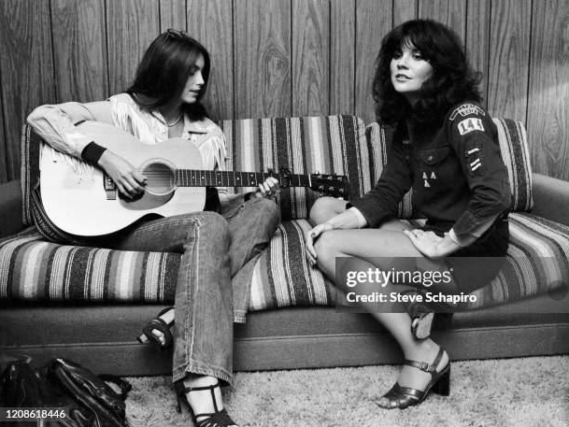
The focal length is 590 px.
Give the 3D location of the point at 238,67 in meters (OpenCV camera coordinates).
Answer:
(-0.20, -0.63, 2.53)

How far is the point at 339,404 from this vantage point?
1.61 m

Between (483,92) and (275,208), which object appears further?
(483,92)

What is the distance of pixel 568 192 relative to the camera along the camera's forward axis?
7.06 feet

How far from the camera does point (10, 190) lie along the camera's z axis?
2.13m

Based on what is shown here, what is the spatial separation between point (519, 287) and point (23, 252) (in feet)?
4.81

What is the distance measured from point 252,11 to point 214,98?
0.40 metres

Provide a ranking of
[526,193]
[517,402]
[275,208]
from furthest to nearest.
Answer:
[526,193] > [275,208] > [517,402]

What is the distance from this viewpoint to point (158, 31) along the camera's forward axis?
2.45 m

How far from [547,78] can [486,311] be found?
1.41 meters

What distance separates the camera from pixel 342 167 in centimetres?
231

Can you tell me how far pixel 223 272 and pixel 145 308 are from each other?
27 centimetres

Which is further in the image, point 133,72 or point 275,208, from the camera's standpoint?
point 133,72

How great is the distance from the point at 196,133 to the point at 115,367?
0.88 metres

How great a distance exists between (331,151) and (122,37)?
1.00 metres

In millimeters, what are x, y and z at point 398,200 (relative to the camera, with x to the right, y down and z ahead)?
(376, -43, 1933)

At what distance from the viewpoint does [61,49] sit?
95.7 inches

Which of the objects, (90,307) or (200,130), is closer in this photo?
(90,307)

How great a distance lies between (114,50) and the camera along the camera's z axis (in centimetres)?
245

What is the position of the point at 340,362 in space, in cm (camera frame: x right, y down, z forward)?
(17, 46, 180)

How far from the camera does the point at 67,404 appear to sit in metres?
1.32

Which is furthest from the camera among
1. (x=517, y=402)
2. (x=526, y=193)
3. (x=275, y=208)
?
(x=526, y=193)

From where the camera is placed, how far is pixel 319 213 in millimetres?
2045
